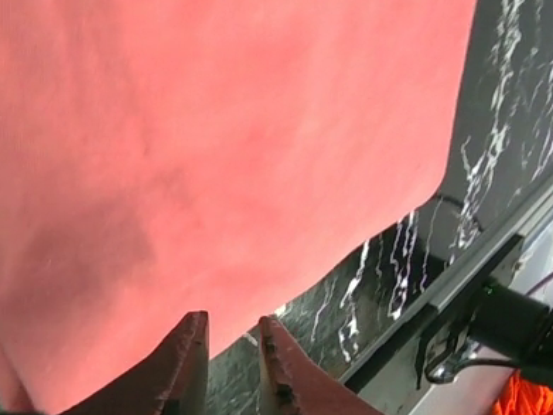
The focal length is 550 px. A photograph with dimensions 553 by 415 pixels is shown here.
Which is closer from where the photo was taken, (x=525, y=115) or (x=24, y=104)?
(x=24, y=104)

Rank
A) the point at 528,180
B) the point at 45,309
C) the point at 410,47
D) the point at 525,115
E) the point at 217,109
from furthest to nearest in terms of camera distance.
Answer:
the point at 528,180, the point at 525,115, the point at 410,47, the point at 217,109, the point at 45,309

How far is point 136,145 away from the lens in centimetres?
15.5

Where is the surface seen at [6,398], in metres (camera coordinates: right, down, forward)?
(-0.082, 0.058, 0.158)

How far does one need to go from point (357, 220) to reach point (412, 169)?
4.1 centimetres

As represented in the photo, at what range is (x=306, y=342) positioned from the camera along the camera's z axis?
0.33 meters

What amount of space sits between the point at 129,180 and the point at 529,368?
453 mm

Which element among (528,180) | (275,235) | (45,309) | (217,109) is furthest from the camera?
(528,180)

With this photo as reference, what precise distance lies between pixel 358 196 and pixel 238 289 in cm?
8.0

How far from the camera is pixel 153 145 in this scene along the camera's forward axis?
0.522ft

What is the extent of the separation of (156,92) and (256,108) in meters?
0.04

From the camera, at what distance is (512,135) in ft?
1.58

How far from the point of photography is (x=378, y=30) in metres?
0.23

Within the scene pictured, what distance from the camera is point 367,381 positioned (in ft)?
1.42

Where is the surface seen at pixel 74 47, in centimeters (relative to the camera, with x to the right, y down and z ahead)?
(-4.9, -3.9, 13.5)

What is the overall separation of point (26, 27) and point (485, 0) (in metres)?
0.30

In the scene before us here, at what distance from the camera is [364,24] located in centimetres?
21.8

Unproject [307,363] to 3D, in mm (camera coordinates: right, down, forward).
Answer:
(6, 30, 106)

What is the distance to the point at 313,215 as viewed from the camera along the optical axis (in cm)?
23.3

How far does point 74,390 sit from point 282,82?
122 millimetres

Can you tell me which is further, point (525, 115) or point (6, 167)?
point (525, 115)

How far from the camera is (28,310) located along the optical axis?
5.78 inches

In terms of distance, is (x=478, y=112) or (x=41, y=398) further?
(x=478, y=112)
